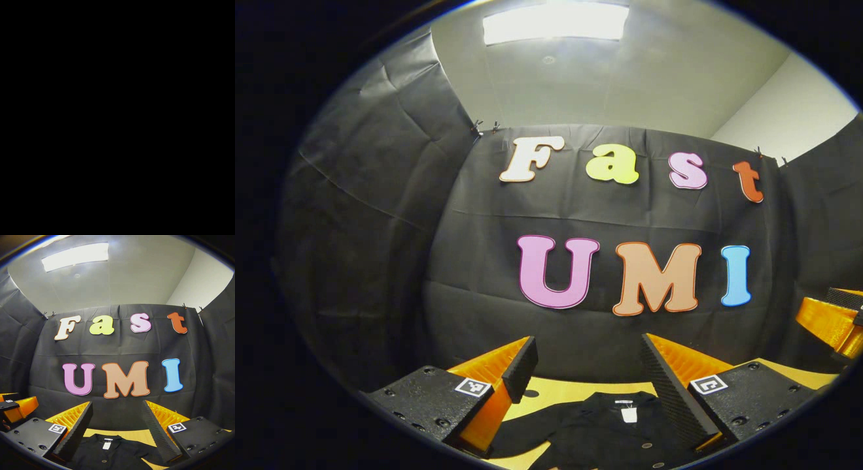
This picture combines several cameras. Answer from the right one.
the point at (492, 333) depth (from camera): 695 millimeters.
depth of the yellow table at pixel (556, 391): 488 millimeters.
the point at (517, 113) distance to camera: 2018 millimeters.
